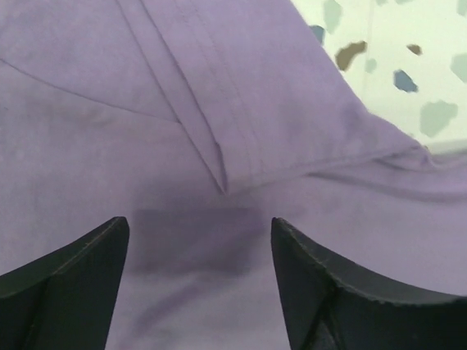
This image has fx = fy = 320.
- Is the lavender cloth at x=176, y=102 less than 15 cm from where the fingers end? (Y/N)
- Y
